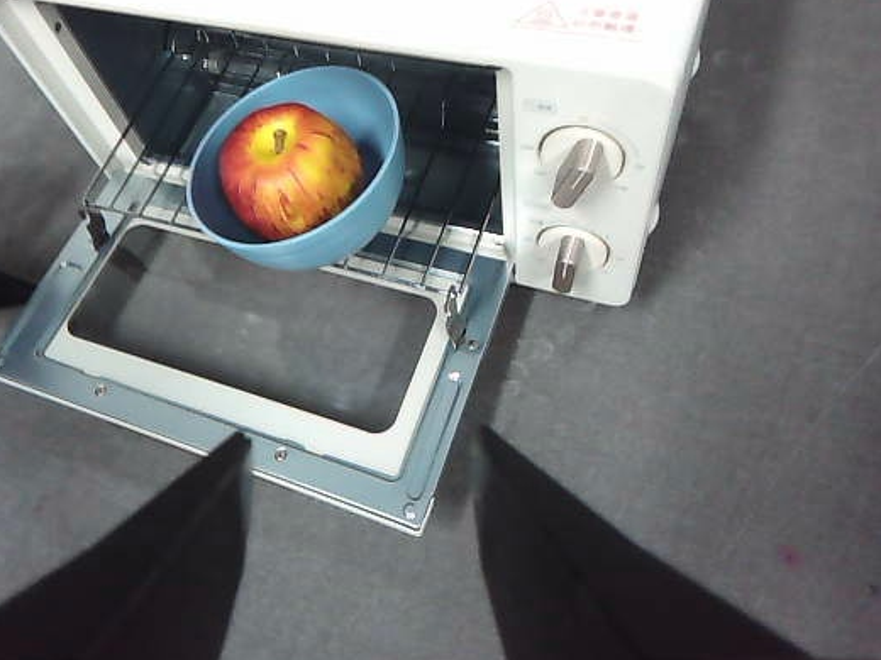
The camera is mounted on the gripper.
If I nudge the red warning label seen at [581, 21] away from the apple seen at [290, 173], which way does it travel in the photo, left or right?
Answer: right
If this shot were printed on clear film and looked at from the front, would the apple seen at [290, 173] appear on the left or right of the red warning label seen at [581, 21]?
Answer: left
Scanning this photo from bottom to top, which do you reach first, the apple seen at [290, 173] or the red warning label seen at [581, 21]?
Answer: the apple
